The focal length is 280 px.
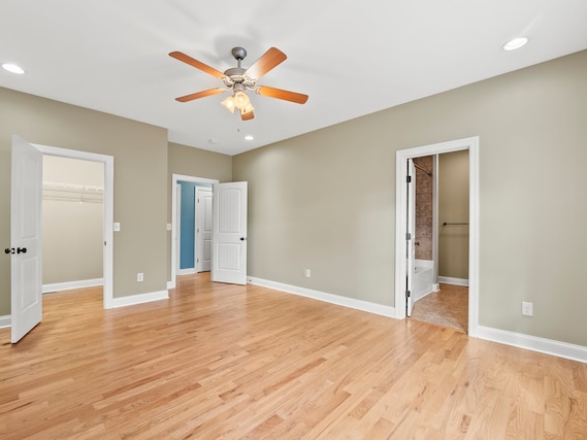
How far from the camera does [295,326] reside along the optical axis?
3.32 meters

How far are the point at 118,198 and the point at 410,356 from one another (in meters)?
4.21

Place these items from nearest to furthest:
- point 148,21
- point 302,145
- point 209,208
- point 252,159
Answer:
1. point 148,21
2. point 302,145
3. point 252,159
4. point 209,208

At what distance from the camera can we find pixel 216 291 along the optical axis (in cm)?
498

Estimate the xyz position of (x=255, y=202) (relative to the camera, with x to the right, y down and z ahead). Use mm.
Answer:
(-781, -361, 5646)

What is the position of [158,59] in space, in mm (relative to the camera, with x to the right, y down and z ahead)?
(-1277, -1522, 2600)

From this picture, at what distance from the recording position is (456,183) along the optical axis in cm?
563

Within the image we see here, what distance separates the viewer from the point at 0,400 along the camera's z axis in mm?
1873

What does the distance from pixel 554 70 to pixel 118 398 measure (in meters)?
4.55

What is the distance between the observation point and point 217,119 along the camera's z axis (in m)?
4.04

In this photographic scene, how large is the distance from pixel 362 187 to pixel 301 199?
119cm

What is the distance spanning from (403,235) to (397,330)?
1152mm

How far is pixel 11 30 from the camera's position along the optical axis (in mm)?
2202

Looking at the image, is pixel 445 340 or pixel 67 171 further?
pixel 67 171

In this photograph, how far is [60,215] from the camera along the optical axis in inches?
200

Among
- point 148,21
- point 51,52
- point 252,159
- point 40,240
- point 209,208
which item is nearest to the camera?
point 148,21

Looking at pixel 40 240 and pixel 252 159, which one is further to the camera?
pixel 252 159

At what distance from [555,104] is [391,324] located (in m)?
2.76

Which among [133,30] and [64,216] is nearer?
[133,30]

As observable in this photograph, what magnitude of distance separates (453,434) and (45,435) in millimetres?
2345

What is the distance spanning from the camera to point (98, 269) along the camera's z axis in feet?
17.7

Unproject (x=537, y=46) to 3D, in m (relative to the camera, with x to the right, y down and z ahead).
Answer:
(2.11, -1.50, 2.42)

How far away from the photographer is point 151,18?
207cm
